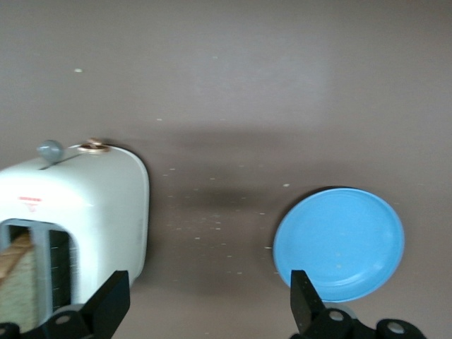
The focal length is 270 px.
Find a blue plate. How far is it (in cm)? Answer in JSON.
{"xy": [341, 236], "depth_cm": 43.8}
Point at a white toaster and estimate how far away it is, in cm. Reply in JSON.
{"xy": [82, 204], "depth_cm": 27.2}
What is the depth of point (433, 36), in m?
0.367
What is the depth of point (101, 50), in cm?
38.4
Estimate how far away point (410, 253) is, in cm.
44.9
